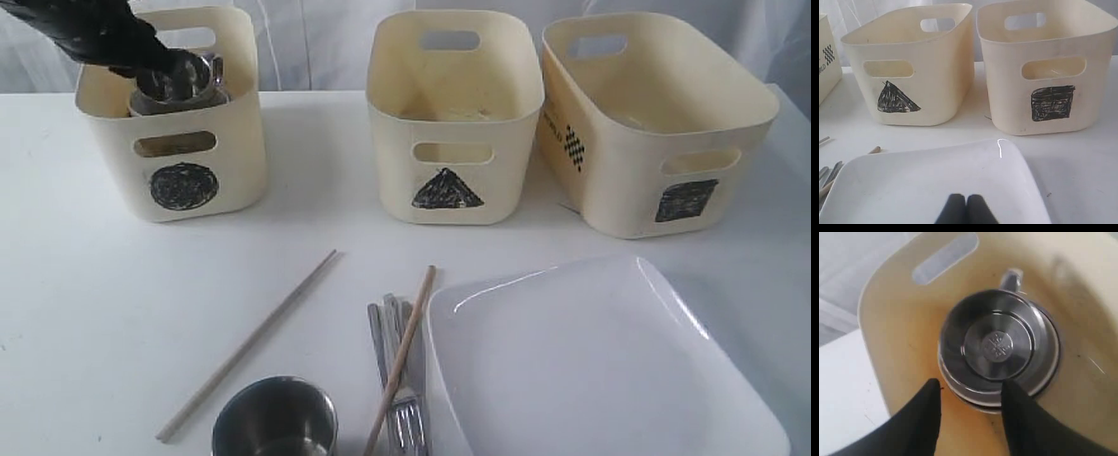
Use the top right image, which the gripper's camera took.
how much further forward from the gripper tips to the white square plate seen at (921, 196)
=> 187 mm
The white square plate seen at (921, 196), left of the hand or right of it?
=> left
